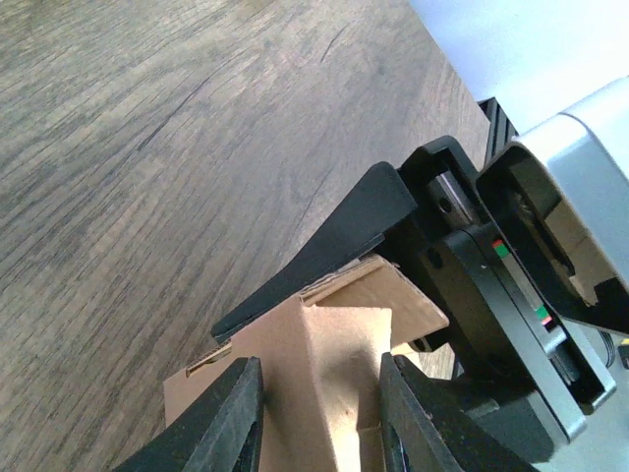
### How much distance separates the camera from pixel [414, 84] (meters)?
Pixel [414, 84] sits about 0.435 meters away.

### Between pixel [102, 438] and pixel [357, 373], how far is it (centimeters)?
~13.4 centimeters

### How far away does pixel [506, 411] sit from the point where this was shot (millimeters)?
About 110 millimeters.

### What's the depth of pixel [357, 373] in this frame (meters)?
0.088 meters from the camera.

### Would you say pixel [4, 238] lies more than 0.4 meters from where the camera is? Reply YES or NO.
NO

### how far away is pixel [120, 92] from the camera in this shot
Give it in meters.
Depth: 0.205 meters.

